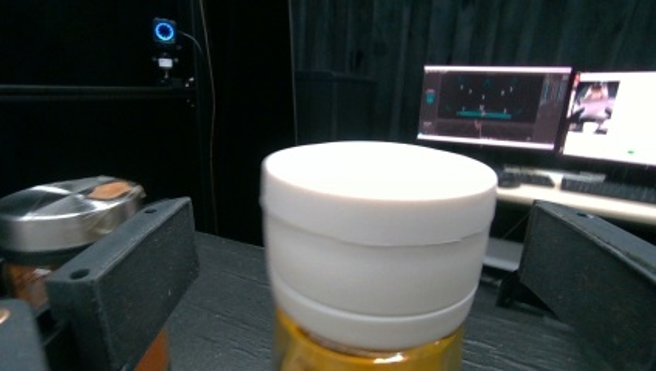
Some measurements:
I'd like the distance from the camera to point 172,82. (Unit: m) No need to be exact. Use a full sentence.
Seen from the camera, point 172,82 lies at a depth of 1.1 m.

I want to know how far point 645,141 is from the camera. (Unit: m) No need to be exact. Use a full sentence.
As far as I can tell, point 645,141 is 1.5 m from the camera.

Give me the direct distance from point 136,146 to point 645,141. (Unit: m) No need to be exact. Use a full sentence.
A straight line from point 136,146 to point 645,141 would be 2.1 m long.

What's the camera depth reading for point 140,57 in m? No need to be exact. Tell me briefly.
Point 140,57 sits 1.0 m from the camera.

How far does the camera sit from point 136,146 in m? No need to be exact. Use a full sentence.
Relative to the camera, point 136,146 sits at a depth of 1.1 m.

